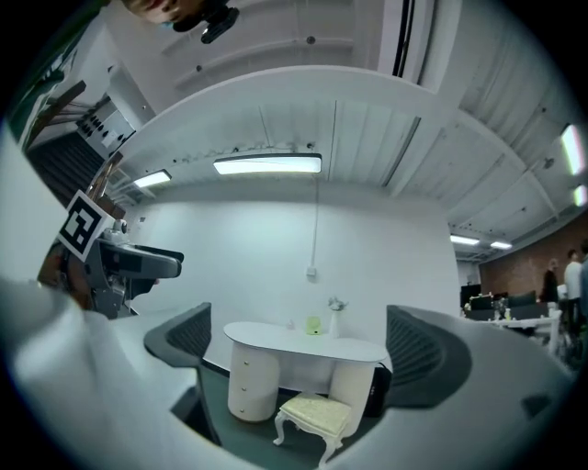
> How far off is the point at (274, 242) from whoever took this picture (meters)? Answer in JSON.
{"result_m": 1.55}
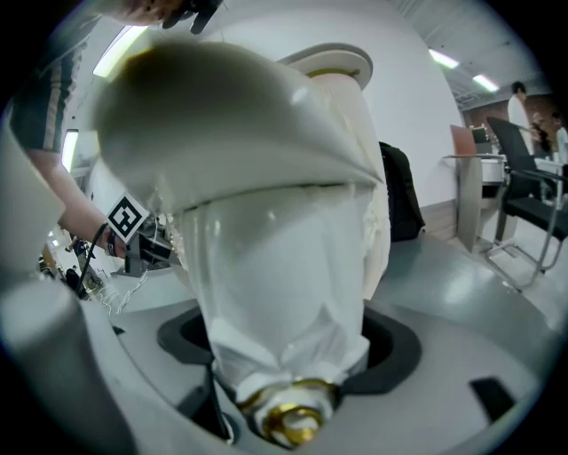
> How far off is the point at (392, 130) from whoever took this picture (meters)? Answer in JSON.
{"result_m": 0.69}
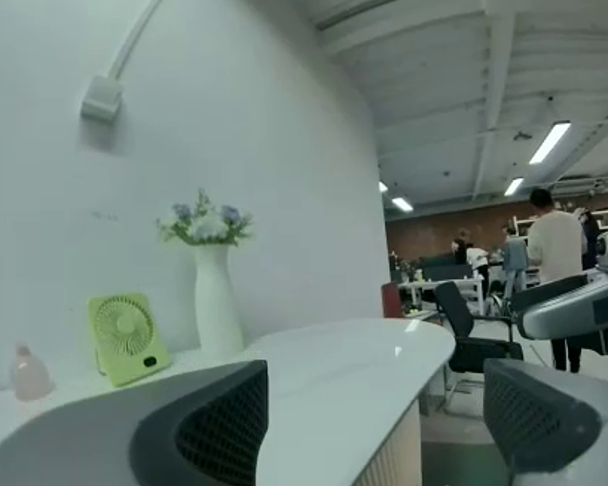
> How far off is the point at (366, 232) from whoever took this picture (meters)? Answer in JSON.
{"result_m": 1.60}
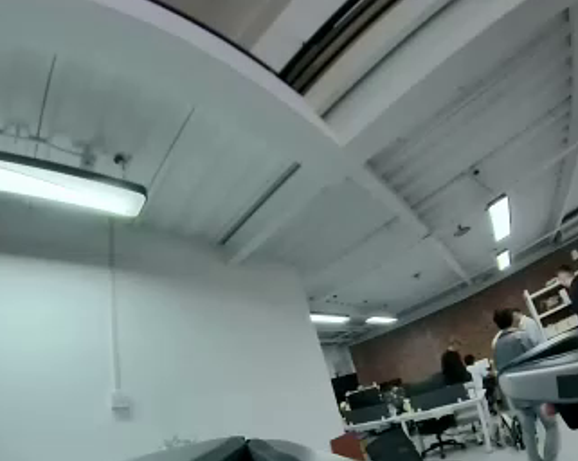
> How far off is the point at (33, 211) from whoever took this picture (meters)? Answer in JSON.
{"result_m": 1.30}
